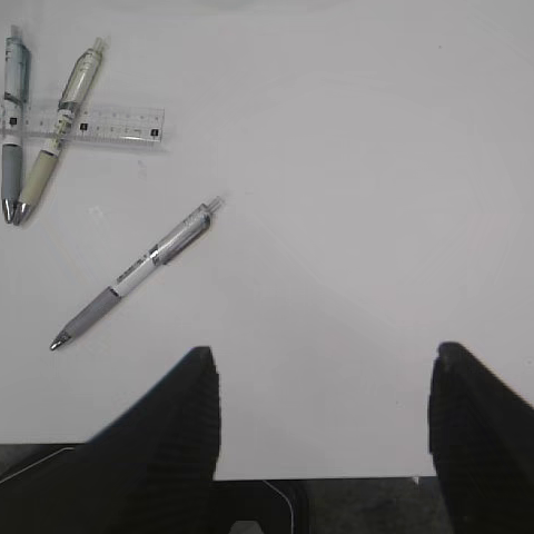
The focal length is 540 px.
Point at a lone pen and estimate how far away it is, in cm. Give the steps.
Pixel: (137, 273)
Opposite edges: (52, 349), (222, 201)
Apparent span = √((222 − 52)² + (349 − 201)²) = 225 px
Real span ≈ 15.0 cm
Depth = focal length × real span / apparent span = 540 × 15.0 / 225 = 36.0 cm
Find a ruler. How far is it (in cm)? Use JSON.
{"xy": [115, 121], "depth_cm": 39.3}
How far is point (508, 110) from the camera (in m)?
0.410
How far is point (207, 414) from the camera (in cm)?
10.7
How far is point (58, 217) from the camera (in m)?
0.388
